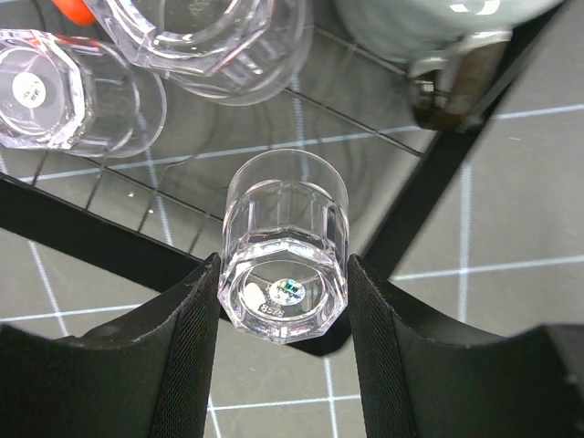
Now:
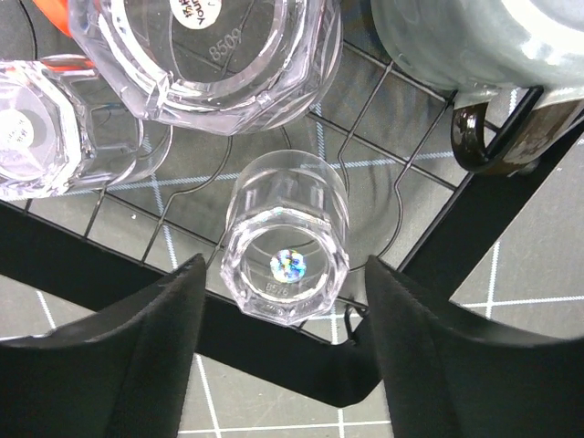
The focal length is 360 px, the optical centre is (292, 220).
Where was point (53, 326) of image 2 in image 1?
[55, 305]
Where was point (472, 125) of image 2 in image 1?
[426, 90]
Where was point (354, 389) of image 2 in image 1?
[335, 341]
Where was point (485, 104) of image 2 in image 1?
[435, 71]
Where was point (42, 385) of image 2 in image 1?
on the gripper
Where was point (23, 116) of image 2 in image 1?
[37, 78]
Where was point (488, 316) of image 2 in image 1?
[463, 282]
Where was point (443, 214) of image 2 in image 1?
[410, 177]
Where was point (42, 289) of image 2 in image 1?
[48, 245]
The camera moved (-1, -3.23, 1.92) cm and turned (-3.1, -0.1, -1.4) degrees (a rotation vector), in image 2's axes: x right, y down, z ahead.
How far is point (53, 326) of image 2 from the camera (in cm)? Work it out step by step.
Match in image 1: (55, 305)
Lens distortion: small
Corrected for the turn = (55, 305) rotated by (3.1, 0.1, 1.4) degrees = (57, 279)
Parallax in y = 279 - 326 = -47 px
Pixels from centre = 279 - 220 = 59 px
Depth = (focal length * move down - pixels from centre * move ahead) / parallax = (360 * (-3.23) - 59 * 1.92) / (-47) = (-1162.8 - 113.28) / (-47) = -1276.08 / (-47) = 27.2 cm
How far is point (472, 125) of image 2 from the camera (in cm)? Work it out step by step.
Match in image 1: (426, 90)
Lens distortion: small
Corrected for the turn = (426, 90) rotated by (3.1, 0.1, 1.4) degrees = (433, 71)
Parallax in y = 71 - 125 = -54 px
Pixels from centre = 71 - 220 = -149 px
Depth = (focal length * move down - pixels from centre * move ahead) / parallax = (360 * (-3.23) - (-149) * 1.92) / (-54) = (-1162.8 - (-286.08)) / (-54) = -876.72 / (-54) = 16.2 cm
